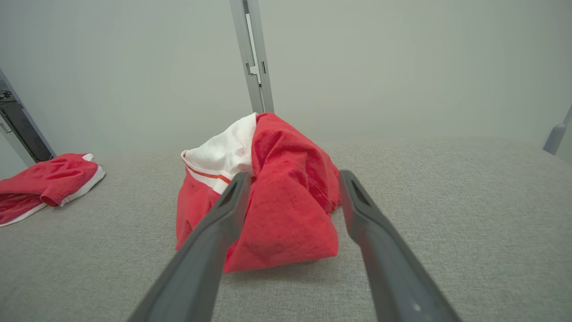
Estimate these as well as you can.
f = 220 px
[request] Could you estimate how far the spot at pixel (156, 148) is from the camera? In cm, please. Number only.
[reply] 88.9
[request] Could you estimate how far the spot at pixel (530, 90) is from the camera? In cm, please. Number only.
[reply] 61.9
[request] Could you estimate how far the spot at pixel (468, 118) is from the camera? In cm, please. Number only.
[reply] 68.3
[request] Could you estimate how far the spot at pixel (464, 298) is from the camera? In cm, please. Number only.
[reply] 17.1
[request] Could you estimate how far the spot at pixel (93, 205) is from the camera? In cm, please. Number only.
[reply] 34.1
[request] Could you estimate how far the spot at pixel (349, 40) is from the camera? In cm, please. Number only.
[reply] 62.0
